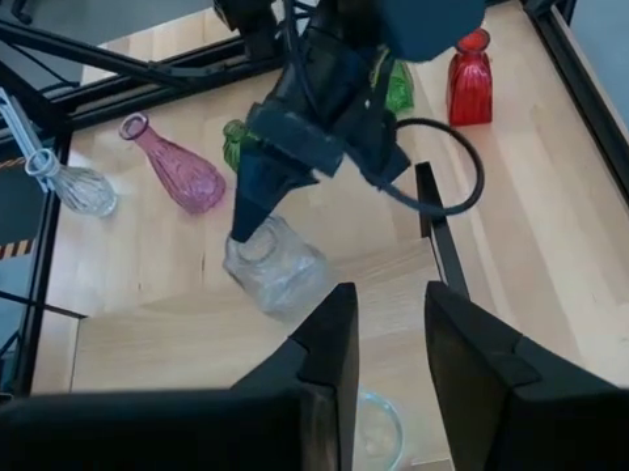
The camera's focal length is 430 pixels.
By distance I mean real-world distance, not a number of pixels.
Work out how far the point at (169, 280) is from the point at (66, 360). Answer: 6.1 inches
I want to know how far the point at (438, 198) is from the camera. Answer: 11.5 inches
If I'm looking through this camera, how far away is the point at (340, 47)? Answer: 10.9 inches
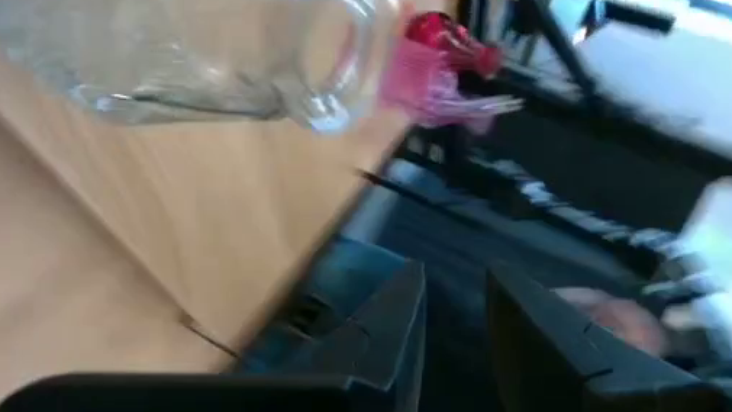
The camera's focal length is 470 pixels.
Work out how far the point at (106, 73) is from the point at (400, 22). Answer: 15.8 inches
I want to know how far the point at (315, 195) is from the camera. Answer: 15.6 inches
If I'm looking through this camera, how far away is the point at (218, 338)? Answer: 14.3 inches
